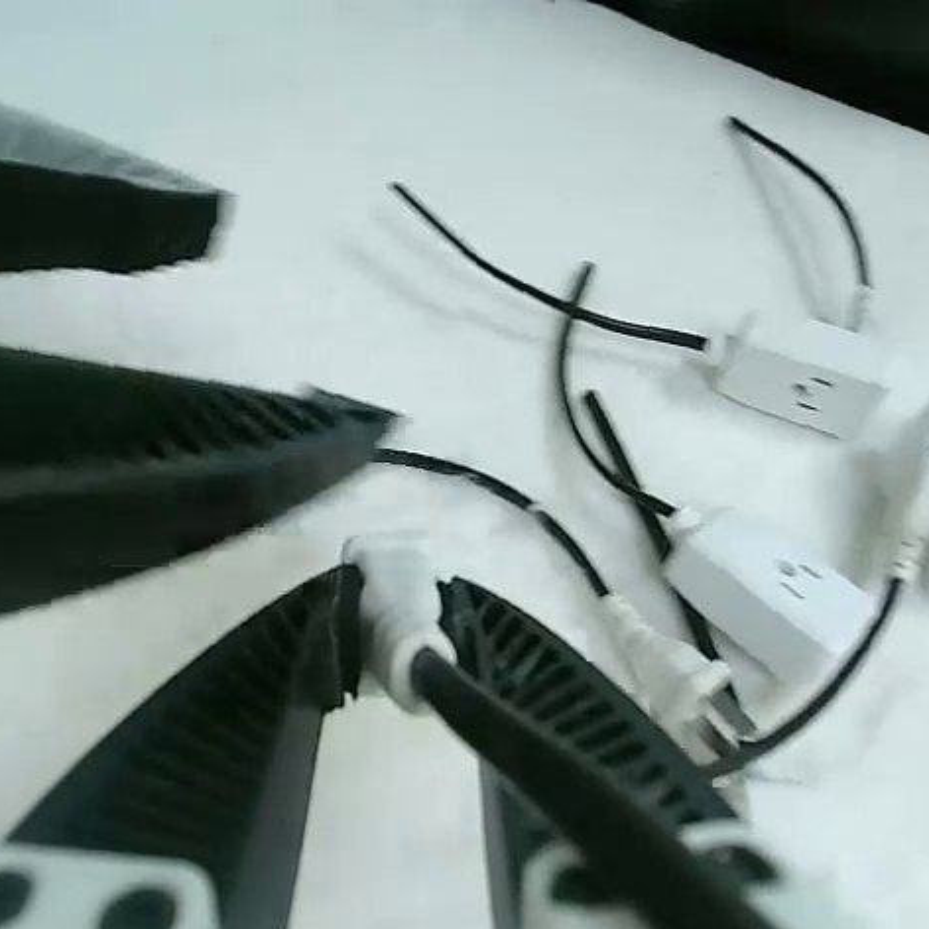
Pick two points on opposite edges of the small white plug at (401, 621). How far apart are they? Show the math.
True size ≈ 1.1 cm
Endpoints: (366, 629), (439, 614)
Size in pixels = sqrt((439 - 366)^2 + (629 - 614)^2) = 75 px
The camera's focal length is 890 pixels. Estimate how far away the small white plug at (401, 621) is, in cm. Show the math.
Distance from the camera = focal length * true size / size in pixels = 890 * 1.1 / 75 = 13.1 cm
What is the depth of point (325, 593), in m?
0.13
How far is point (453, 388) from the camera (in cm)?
31.4
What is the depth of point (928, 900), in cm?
21.4
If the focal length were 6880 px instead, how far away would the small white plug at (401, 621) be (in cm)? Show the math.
Distance from the camera = focal length * true size / size in pixels = 6880 * 1.1 / 75 = 100.9 cm
